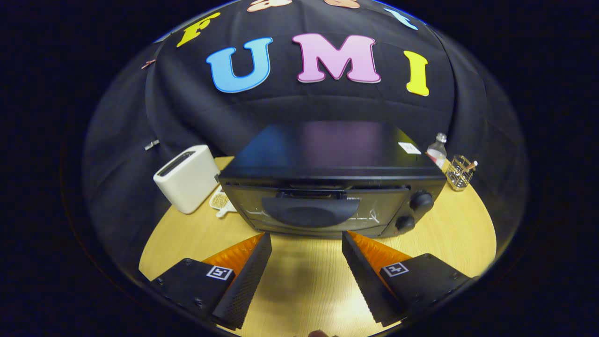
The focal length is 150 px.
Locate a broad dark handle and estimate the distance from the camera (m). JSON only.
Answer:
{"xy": [311, 212], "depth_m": 0.171}

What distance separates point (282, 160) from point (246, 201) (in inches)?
3.46

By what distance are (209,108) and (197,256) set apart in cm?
65.8

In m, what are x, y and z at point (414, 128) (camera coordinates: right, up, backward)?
(0.579, 0.280, -0.610)

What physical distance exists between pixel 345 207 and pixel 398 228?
13.0 cm

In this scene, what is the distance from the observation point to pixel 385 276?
0.187 feet

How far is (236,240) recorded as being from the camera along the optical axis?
0.976 feet

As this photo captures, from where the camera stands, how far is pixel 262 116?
592 millimetres

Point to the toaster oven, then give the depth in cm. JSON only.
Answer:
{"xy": [327, 187], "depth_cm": 17.2}

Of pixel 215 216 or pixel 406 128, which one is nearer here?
pixel 215 216

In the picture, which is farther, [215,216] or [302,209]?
[215,216]

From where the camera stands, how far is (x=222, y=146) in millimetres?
659

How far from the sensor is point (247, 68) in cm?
44.8

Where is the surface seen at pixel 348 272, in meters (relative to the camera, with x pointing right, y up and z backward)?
(0.082, -0.204, -0.217)

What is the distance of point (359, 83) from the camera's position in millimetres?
500

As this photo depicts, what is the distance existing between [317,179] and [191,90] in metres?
0.77

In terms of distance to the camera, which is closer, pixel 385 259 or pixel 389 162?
pixel 385 259

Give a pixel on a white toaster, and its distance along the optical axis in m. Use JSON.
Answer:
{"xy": [188, 178], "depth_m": 0.346}

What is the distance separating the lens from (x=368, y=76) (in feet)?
1.56

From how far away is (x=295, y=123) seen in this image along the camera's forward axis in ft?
1.10

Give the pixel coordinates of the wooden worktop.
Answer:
(449, 234)
